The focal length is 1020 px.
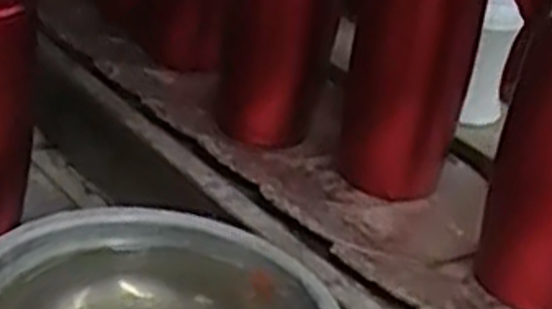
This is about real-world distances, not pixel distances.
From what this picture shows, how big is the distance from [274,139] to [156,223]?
212 mm

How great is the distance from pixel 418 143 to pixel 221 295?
210 millimetres

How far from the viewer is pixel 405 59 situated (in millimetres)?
694

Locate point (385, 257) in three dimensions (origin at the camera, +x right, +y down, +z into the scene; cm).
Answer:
(7.1, 6.7, 66.2)

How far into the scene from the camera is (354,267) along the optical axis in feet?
2.102

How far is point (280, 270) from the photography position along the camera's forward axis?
585mm

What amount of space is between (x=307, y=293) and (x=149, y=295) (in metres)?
0.092

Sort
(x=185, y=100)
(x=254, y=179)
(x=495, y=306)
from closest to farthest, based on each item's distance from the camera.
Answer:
(x=495, y=306)
(x=254, y=179)
(x=185, y=100)

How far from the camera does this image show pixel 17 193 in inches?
25.81

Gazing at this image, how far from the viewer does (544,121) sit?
0.606 m

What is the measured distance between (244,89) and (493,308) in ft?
0.854

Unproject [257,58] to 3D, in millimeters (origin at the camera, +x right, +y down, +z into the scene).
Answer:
(-14, -72, 763)

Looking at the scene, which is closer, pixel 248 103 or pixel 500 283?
pixel 500 283

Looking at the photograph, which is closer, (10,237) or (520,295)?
(10,237)

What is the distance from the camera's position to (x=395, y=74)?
27.64 inches

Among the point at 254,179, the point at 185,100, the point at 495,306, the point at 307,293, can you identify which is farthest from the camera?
the point at 185,100

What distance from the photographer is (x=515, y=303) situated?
0.639 m

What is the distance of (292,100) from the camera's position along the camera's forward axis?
78.5cm

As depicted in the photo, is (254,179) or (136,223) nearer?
(136,223)

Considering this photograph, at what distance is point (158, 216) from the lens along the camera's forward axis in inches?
24.25

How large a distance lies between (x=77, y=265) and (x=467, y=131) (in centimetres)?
36.3

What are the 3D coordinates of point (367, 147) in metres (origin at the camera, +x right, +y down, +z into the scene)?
(0.065, -0.005, 0.728)

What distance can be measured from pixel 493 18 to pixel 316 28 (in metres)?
0.136
